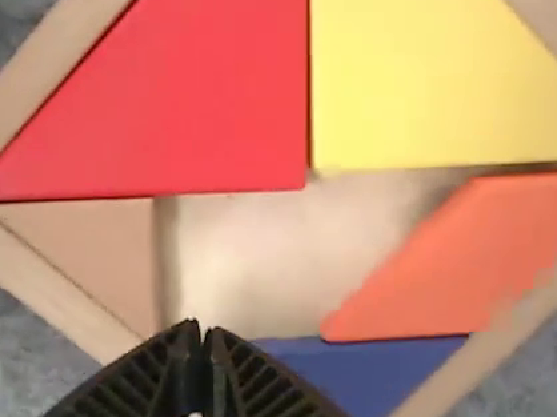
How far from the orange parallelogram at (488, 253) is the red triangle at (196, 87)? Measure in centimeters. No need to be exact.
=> Around 8 cm, point to point.
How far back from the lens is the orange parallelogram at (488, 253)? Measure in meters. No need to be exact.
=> Maybe 0.14 m.
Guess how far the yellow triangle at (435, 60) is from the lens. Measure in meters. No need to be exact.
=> The camera is 0.13 m from the yellow triangle at (435, 60).
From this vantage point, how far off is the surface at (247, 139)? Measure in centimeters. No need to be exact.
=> That's 13 cm.
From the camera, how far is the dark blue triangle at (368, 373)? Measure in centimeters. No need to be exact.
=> Looks like 14 cm.
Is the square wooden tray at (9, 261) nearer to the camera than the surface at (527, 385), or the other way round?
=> The square wooden tray at (9, 261), I think.
